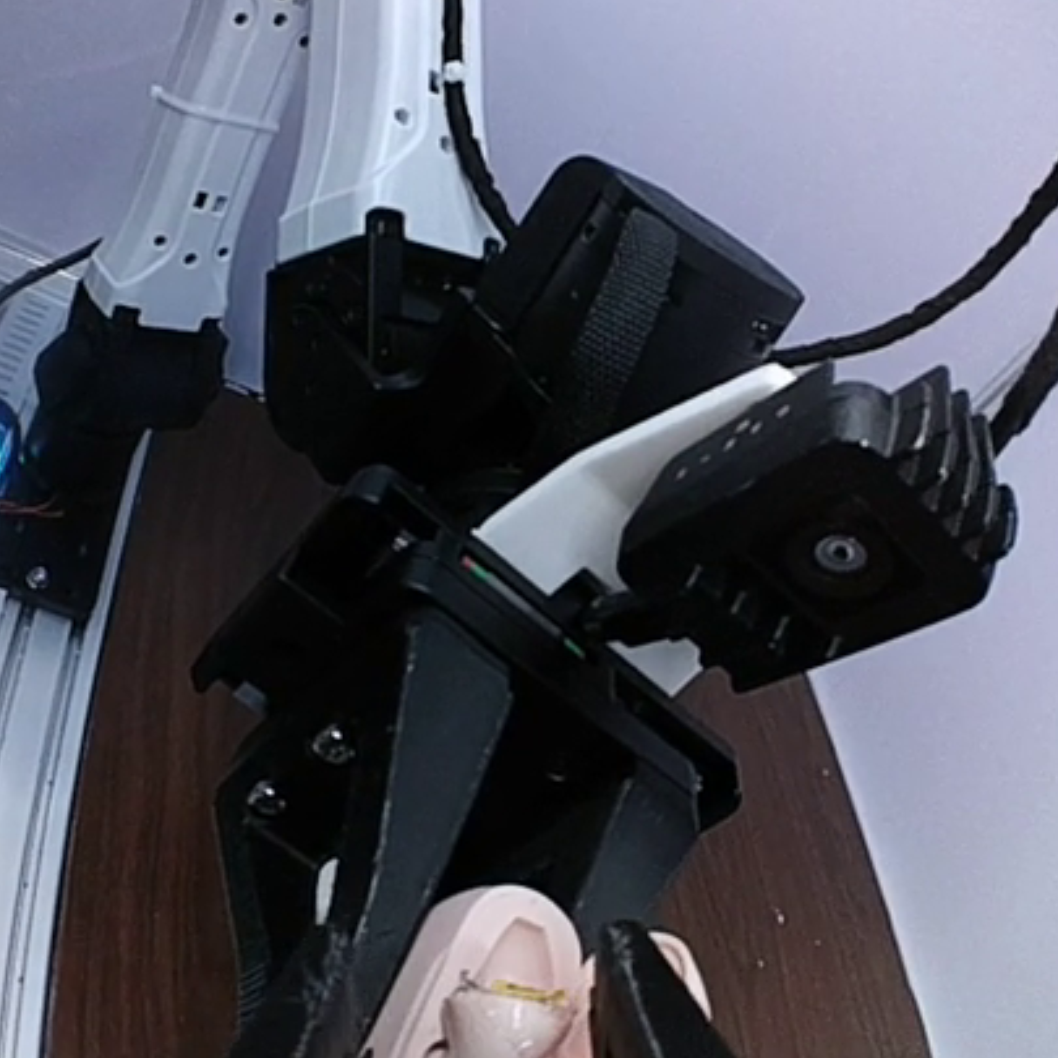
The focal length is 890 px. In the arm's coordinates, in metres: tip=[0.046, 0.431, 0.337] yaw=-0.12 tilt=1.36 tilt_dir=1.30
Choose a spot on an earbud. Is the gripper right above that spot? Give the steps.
Earbud: pixel (484, 1014)
Spot straight below the gripper: (438, 988)
Error right in the picture ≈ 0.004 m
Error up in the picture ≈ -0.005 m
Picture right, in the arm's axes = (cos(yaw), sin(yaw)) = (cos(-0.12), sin(-0.12)) = (0.993, -0.120)
Picture up, in the arm's axes = (-sin(yaw), cos(yaw)) = (0.120, 0.993)
Move = error right · picture right + error up · picture up = 0.004 · (0.993, -0.120) + (-0.005) · (0.120, 0.993) = (0.003, -0.005) m
Goal = tip + move = (0.046, 0.431) + (0.003, -0.005) = (0.049, 0.426) m
Length of the move = √(0.003² + (-0.005)²) = 0.006 m
Lined up (within 0.02 m)? 0.006 < 0.02, so yes
